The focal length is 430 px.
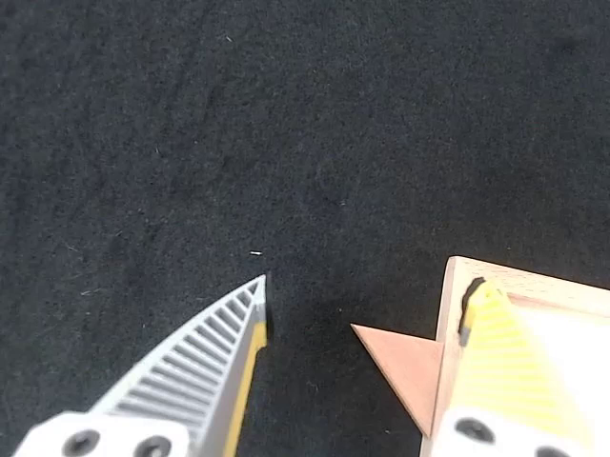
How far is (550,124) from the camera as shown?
0.195m

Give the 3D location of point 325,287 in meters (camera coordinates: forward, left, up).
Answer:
(0.169, -0.012, -0.025)

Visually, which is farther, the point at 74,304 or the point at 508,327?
the point at 74,304

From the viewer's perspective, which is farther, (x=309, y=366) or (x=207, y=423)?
(x=309, y=366)

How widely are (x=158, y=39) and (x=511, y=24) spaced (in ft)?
0.523

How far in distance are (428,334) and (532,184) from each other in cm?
8.1

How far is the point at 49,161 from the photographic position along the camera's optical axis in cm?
16.5

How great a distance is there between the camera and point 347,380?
0.537 ft

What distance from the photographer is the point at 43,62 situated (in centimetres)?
17.2

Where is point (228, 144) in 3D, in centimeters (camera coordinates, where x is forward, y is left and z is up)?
(17.5, 2.7, 3.2)

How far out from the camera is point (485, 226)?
0.182 metres

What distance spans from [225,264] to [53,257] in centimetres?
6.2

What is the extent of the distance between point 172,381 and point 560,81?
0.208 metres

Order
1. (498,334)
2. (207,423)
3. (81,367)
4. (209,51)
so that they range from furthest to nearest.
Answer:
(209,51)
(81,367)
(498,334)
(207,423)

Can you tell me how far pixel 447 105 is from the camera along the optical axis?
7.50 inches

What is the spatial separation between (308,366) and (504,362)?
3.15 inches

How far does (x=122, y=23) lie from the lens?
17.9cm

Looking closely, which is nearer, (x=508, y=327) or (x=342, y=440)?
(x=508, y=327)

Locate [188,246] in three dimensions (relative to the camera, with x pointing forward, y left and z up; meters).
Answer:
(0.166, 0.041, -0.009)

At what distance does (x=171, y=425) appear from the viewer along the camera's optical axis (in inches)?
2.90

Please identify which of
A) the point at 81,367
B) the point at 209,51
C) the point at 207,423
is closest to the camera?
the point at 207,423

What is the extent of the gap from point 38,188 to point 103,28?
71mm

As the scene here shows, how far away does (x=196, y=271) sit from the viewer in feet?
0.539
